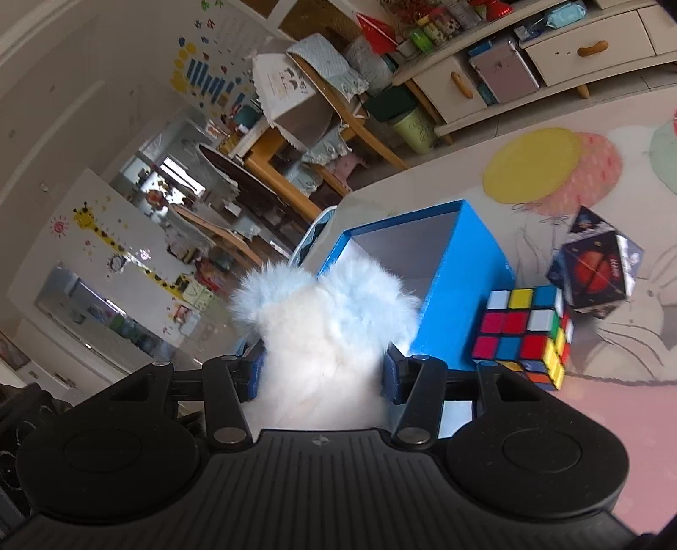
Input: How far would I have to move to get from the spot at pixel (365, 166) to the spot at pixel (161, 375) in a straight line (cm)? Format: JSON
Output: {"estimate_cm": 218.1}
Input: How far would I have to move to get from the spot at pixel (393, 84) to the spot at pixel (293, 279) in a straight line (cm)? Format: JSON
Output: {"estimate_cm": 148.3}
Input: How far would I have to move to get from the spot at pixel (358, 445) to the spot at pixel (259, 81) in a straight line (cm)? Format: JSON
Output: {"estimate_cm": 153.7}
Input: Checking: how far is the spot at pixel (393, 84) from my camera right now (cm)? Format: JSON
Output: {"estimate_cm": 128.3}
